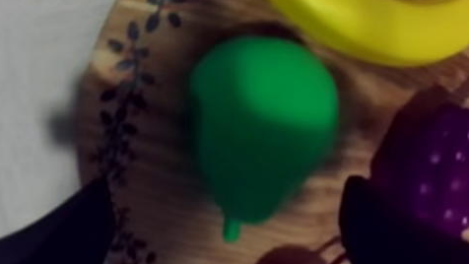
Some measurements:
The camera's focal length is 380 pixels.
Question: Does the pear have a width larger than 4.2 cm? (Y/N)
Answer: Y

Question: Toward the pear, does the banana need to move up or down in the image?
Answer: down

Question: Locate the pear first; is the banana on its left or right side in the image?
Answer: right

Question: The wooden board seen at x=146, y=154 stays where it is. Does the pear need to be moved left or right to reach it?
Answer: left

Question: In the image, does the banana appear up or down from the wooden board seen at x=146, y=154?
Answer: up

